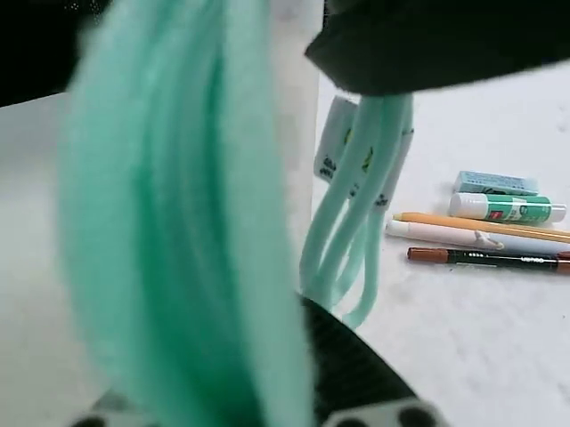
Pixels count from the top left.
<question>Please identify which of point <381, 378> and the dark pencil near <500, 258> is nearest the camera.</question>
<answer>point <381, 378></answer>
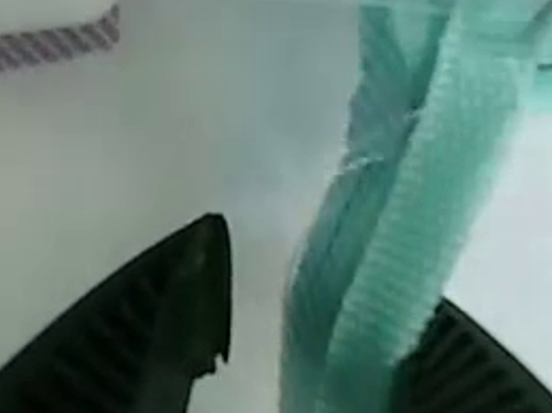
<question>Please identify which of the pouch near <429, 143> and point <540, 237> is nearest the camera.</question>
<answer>the pouch near <429, 143></answer>
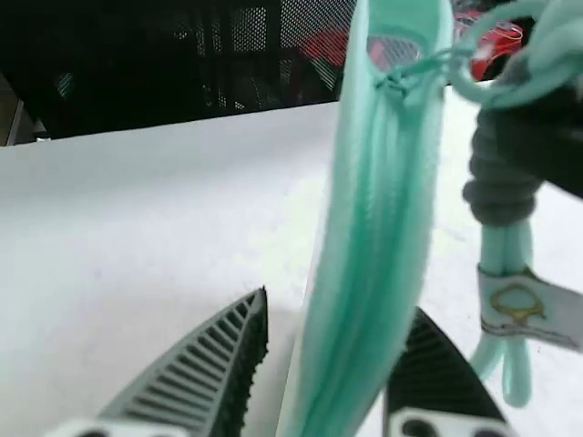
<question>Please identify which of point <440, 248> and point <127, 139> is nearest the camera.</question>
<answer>point <440, 248></answer>
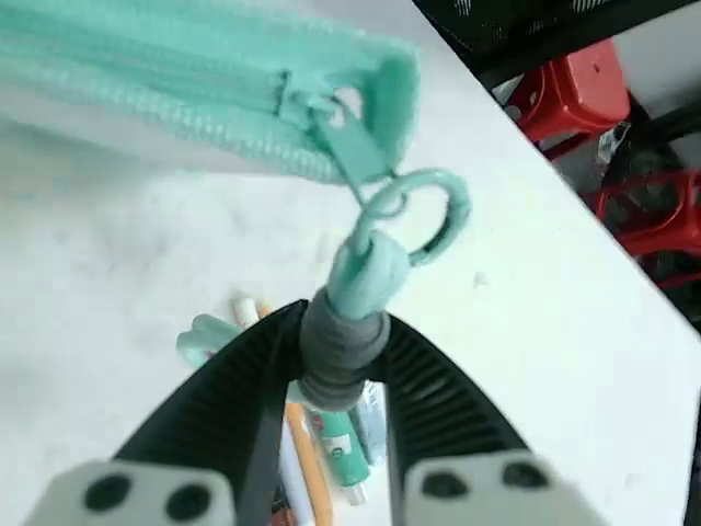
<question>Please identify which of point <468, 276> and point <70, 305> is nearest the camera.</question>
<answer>point <70, 305></answer>
